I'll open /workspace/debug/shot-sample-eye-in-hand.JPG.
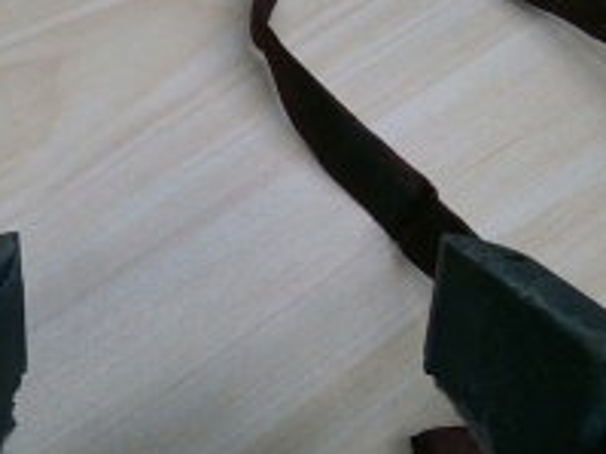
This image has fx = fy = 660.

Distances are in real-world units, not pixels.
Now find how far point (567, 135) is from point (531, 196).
23 millimetres
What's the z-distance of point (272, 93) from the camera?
174 millimetres
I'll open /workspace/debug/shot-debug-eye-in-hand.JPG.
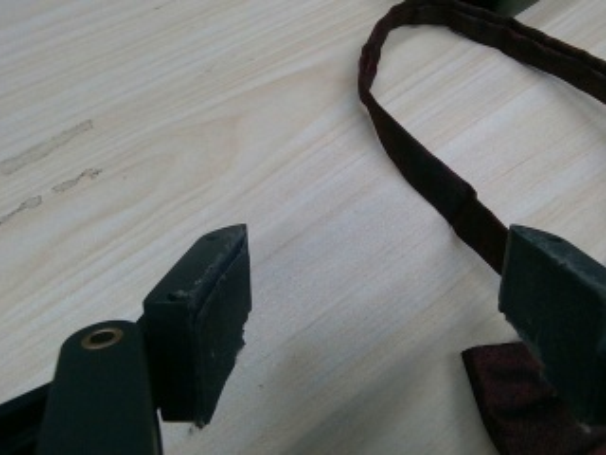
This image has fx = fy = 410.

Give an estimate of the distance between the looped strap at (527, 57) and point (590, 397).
159 millimetres
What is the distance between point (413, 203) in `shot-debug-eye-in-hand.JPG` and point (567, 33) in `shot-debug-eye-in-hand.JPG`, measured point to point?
125 millimetres
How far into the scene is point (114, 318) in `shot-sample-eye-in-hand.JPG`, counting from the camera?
136 millimetres
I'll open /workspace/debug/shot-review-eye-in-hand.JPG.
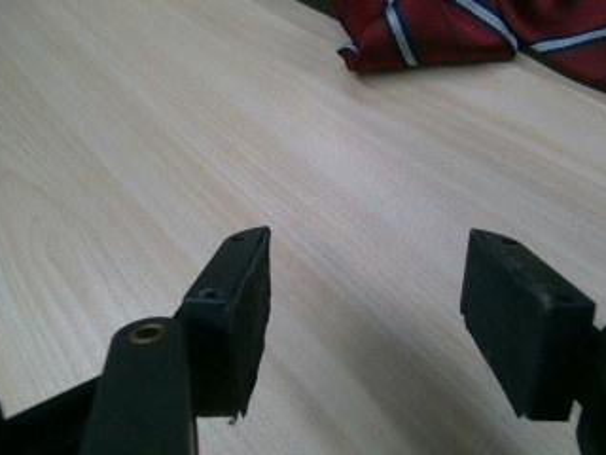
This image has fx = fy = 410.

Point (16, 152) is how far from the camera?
203 millimetres
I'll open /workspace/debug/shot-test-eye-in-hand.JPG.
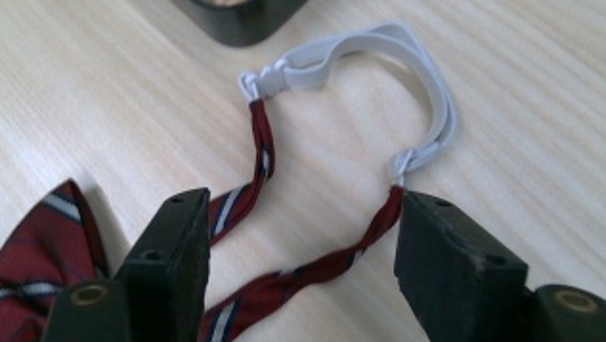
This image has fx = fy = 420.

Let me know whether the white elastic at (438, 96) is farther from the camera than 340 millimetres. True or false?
False
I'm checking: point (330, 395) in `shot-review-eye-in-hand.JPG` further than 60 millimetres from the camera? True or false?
True
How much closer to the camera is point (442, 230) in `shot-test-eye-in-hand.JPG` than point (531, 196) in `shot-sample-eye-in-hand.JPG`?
86 millimetres
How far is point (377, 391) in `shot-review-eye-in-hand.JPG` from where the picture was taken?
123 millimetres
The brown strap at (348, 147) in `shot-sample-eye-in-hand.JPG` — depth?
162 millimetres
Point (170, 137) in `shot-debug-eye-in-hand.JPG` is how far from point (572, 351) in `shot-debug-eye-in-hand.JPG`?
158 millimetres
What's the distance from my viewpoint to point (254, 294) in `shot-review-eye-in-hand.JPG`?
83 millimetres
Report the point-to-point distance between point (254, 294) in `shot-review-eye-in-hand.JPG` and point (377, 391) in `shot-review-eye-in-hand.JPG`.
63 millimetres
